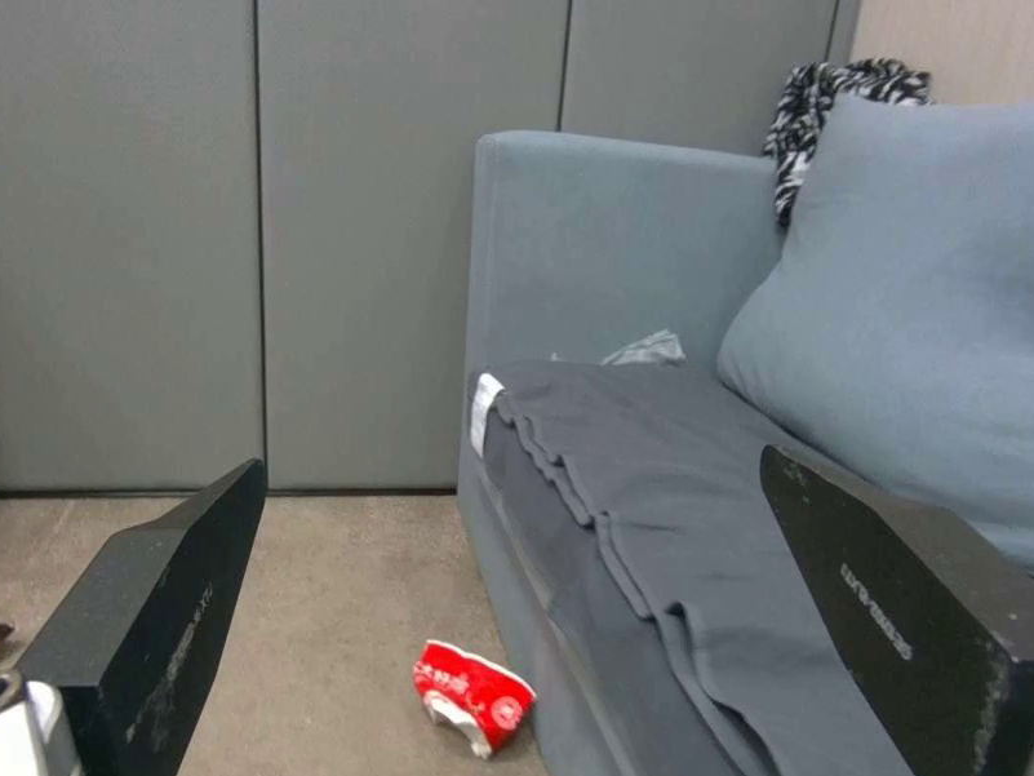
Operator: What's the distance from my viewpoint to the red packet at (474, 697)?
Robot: Estimated at 85.3cm.
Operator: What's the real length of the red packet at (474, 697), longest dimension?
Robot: About 15.8cm.
